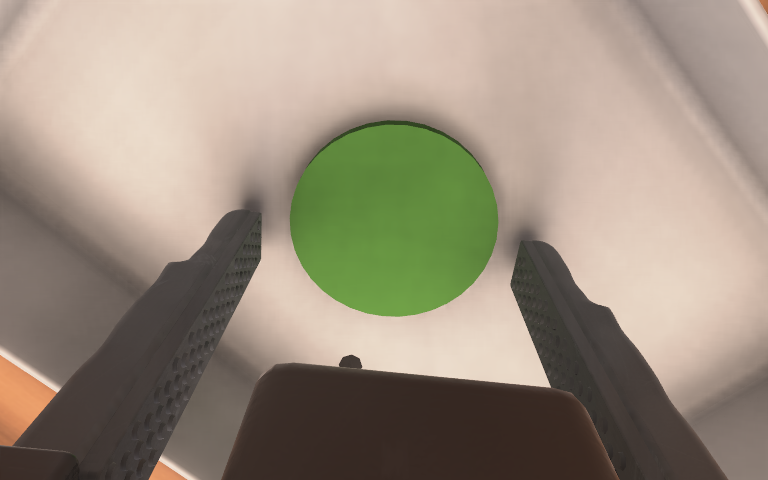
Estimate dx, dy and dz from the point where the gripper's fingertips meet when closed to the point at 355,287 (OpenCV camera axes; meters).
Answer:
(-0.011, 0.013, 0.008)

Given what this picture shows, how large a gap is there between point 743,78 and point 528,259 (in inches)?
2.67

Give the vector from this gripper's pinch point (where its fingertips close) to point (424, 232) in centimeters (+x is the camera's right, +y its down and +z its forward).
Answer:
(1.1, -0.5, -0.1)

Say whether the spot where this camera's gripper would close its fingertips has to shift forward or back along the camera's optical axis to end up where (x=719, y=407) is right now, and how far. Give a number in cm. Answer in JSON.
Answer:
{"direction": "forward", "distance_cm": 2.8}

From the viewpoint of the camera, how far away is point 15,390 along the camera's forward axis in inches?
8.33

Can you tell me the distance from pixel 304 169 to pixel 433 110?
0.044 metres

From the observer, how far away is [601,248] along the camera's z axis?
0.176 metres

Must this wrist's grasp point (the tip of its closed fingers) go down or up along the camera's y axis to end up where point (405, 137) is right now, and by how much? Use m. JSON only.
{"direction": "up", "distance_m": 0.033}

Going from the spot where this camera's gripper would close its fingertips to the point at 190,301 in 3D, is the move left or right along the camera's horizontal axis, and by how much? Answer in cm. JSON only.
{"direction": "left", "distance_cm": 4.4}

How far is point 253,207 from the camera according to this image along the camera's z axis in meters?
0.173

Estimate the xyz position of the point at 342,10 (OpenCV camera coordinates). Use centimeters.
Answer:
(-1.2, -6.4, 14.8)

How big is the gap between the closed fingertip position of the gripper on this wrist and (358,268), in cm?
1.3

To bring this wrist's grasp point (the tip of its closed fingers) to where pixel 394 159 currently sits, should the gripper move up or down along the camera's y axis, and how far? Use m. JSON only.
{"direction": "up", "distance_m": 0.027}

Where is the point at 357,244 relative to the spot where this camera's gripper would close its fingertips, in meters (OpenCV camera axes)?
(-0.010, -0.002, 0.001)

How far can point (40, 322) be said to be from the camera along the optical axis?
0.484 ft

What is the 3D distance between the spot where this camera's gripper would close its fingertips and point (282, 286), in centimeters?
4.3

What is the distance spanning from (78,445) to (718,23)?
0.463 feet

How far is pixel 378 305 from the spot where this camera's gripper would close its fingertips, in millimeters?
22

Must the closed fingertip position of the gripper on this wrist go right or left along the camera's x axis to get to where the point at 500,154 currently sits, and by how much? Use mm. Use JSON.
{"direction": "right", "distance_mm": 34}

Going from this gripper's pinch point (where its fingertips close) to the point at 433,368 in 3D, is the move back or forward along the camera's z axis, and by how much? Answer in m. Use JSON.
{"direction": "forward", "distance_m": 0.030}
